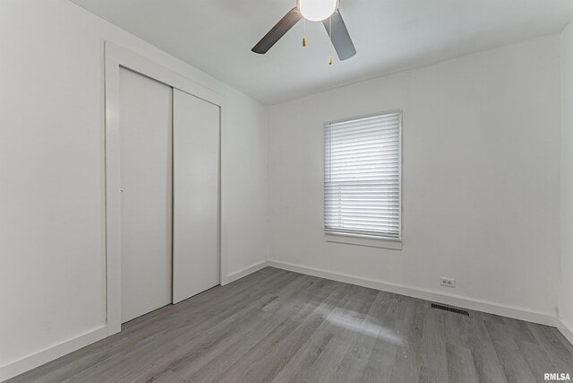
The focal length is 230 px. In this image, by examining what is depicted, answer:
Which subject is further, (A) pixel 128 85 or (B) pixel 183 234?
(B) pixel 183 234

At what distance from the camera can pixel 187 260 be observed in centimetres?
271

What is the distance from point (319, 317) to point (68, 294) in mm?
2116

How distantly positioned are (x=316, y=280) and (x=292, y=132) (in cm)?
226

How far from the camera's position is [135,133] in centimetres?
225

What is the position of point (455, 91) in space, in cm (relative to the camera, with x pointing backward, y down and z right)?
(-254, -109, 185)

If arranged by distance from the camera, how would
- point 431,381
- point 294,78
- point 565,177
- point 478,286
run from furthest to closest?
point 294,78 → point 478,286 → point 565,177 → point 431,381

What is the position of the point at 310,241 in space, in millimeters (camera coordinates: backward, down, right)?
(-3527, 763, 361)

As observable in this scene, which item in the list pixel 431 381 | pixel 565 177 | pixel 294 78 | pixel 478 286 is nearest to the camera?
pixel 431 381

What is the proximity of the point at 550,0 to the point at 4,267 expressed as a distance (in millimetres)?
4312

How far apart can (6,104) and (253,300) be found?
2.60 m

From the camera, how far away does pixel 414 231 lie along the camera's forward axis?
275 cm

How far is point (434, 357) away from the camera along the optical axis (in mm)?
1731

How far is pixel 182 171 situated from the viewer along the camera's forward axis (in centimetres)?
266

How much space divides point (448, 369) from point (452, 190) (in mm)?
1705

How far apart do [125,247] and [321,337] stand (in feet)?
6.45

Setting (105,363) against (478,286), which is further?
(478,286)

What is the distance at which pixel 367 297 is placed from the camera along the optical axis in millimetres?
2740

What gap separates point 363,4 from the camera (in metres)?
1.79

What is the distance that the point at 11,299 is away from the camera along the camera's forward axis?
154 centimetres

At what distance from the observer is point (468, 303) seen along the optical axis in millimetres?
2443

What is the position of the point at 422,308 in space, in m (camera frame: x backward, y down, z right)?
(-2.46, 1.24, 1.44)

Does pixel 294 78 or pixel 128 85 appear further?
pixel 294 78
